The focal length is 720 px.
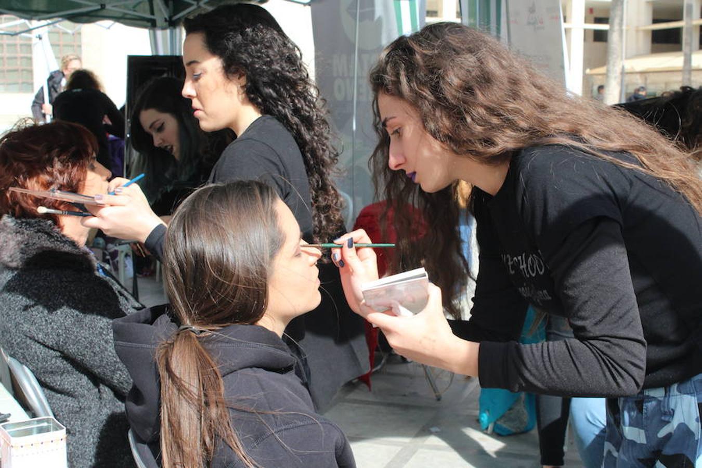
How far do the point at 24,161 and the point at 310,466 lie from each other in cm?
135

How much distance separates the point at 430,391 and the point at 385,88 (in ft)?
8.53

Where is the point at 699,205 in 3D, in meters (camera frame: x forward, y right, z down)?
(1.39, 0.67, -0.05)

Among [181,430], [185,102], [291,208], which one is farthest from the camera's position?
[185,102]

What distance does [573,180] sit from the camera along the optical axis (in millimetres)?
1239

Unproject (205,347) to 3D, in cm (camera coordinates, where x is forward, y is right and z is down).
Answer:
(128, -26, 20)

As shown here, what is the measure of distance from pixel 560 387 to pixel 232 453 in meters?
0.57

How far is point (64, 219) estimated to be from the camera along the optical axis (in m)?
2.07

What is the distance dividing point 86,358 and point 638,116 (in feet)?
7.46

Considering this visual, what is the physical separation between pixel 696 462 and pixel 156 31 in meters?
6.30

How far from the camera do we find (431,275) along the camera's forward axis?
194 cm

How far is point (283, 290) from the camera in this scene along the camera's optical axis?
4.84 feet

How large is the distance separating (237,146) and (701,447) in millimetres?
1327

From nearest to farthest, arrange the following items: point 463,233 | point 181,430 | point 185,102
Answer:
point 181,430, point 463,233, point 185,102

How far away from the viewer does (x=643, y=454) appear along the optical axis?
143 cm

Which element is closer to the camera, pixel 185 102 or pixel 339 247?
pixel 339 247

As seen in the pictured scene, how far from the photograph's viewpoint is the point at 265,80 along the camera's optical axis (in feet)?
7.11

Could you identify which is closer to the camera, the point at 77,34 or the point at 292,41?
the point at 292,41

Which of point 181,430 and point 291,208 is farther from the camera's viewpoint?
point 291,208

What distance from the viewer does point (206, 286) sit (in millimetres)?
1357

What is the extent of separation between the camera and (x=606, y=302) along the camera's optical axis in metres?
1.20

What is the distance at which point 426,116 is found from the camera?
1.43 meters

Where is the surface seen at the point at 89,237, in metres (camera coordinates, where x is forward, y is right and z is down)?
(2.57, -0.93, 0.01)
